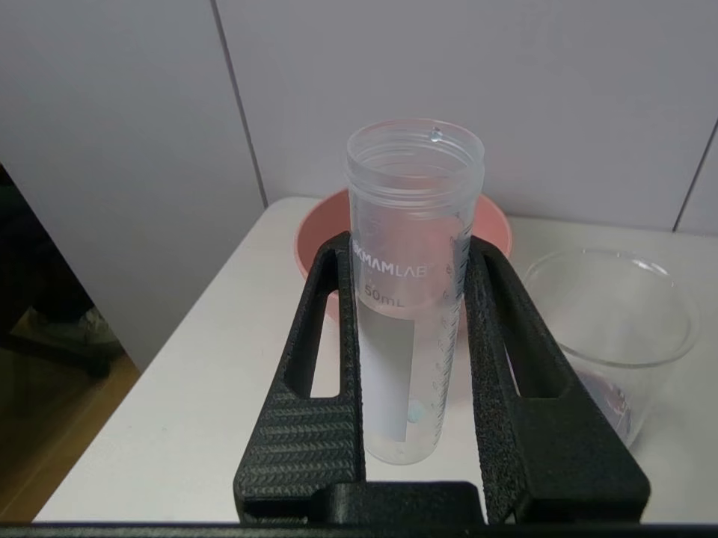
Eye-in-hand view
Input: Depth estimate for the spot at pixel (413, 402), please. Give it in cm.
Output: 13.7
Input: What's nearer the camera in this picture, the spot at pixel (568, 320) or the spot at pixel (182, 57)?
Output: spot at pixel (568, 320)
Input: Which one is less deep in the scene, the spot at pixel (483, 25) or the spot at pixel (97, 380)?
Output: spot at pixel (483, 25)
